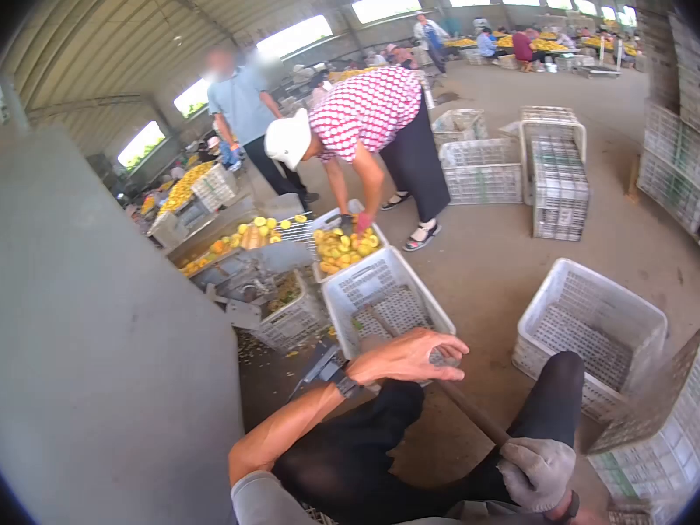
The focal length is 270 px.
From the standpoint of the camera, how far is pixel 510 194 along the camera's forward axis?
1.291 metres

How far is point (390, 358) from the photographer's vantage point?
343 mm

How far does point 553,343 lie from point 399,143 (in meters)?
1.258

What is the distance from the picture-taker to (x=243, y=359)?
1376mm

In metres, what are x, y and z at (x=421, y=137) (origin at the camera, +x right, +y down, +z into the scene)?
(0.368, -0.646, 1.253)

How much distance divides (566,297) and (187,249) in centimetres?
190.0

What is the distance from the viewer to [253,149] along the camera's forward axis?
6.037 ft

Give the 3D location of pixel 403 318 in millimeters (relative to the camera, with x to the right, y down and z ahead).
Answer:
(244, 257, 1204)

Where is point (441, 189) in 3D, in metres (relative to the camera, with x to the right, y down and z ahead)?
(0.496, -0.402, 1.375)

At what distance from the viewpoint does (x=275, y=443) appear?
1.001 ft

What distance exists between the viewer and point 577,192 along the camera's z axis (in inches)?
32.08

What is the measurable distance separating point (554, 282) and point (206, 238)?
1.685m

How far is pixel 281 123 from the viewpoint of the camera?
3.402ft

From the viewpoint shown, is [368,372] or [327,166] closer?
[368,372]

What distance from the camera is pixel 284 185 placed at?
220.0cm

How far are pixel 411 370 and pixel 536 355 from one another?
605 mm

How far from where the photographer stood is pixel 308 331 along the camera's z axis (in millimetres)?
1287

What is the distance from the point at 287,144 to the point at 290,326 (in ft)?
2.683

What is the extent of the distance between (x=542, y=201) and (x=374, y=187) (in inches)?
30.38
